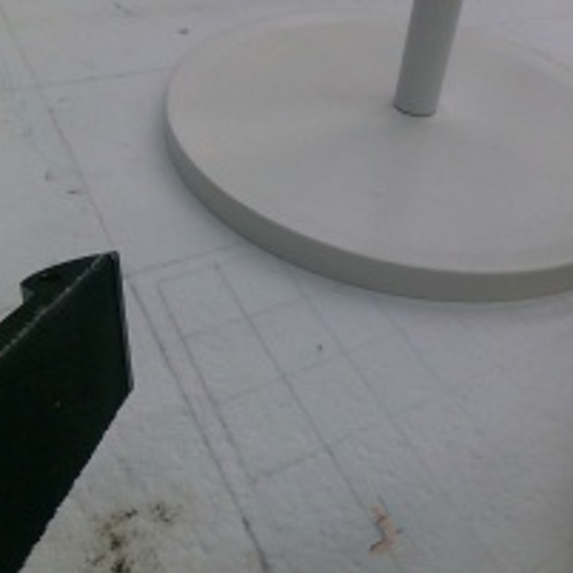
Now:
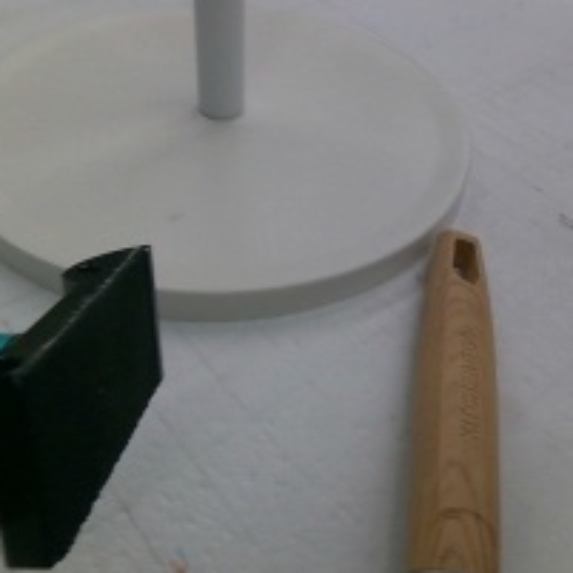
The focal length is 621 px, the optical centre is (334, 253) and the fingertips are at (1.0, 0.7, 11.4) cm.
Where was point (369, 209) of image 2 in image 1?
[561, 216]
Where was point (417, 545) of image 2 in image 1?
out of view
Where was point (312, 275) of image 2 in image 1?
[508, 267]
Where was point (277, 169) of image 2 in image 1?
[471, 167]
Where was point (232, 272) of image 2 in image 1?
[431, 252]
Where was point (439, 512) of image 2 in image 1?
out of view
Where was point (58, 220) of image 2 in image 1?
[269, 182]
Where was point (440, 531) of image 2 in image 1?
out of view
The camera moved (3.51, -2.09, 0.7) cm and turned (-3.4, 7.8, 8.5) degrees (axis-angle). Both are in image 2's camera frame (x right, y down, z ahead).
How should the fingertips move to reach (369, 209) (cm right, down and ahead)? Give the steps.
Same point in image 1: (561, 216)
Lens distortion: small
Corrected for the turn = (561, 216) rotated by (3.4, -7.8, -8.5) degrees = (460, 155)
Shift in x = 460 - 369 = 91 px
Pixels from centre = 460 - 334 = 126 px
Depth = (focal length · move right - pixels from centre · move ahead) / shift = (621 · 3.51 - 126 · 0.7) / 91 = (2179.71 - 88.2) / 91 = 2091.51 / 91 = 23.0 cm
Right of the camera = (x - centre x) · depth / focal length = (369 - 334) · 23.0 / 621 = 1.3 cm
Down from the camera = (y - centre y) · depth / focal length = (209 - 253) · 23.0 / 621 = -1.6 cm
Offset = (right, down, depth) - fingertips = (1.3, -1.6, 23.0) - (1.0, 0.7, 11.4) = (0.3, -2.3, 11.6) cm
Between the fingers? no
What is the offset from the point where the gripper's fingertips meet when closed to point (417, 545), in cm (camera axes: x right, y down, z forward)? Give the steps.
Same point in image 1: out of view, so can't triangulate
Estimated depth ≈ 13.7 cm
Right of the camera = (x - centre x) · depth / focal length = (417 - 334) · 13.7 / 621 = 1.8 cm
Down from the camera = (y - centre y) · depth / focal length = (545 - 253) · 13.7 / 621 = 6.4 cm
Offset = (right, down, depth) - fingertips = (1.8, 6.4, 13.7) - (1.0, 0.7, 11.4) = (0.8, 5.7, 2.3) cm
Between the fingers? no
